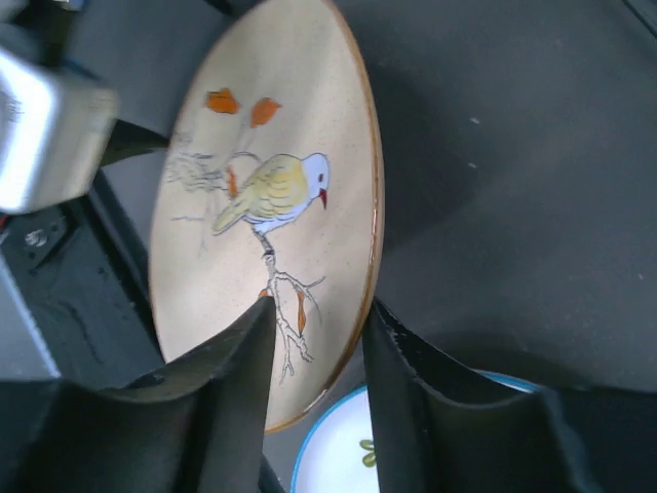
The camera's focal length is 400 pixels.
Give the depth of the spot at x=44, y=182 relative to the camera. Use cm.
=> roughly 11.1 cm
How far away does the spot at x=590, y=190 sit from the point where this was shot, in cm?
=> roughly 17.6 cm
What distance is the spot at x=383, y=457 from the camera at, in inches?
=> roughly 3.7 in
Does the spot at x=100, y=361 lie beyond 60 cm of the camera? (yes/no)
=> no
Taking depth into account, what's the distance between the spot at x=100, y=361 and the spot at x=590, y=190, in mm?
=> roughly 356 mm
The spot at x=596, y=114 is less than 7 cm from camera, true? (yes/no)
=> no
